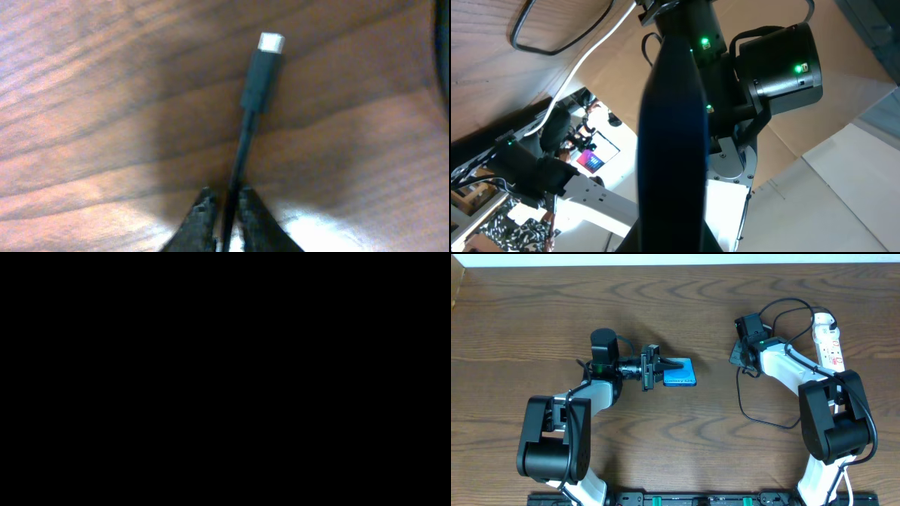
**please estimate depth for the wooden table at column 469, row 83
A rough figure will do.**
Estimated at 25 centimeters.

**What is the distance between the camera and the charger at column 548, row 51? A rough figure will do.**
Depth: 36 centimeters.

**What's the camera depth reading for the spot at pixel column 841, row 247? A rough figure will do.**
Looks like 231 centimeters.

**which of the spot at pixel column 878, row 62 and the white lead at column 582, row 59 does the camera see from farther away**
The spot at pixel column 878, row 62, it's more distant.

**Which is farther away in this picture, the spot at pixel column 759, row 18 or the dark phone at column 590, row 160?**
The dark phone at column 590, row 160 is farther.

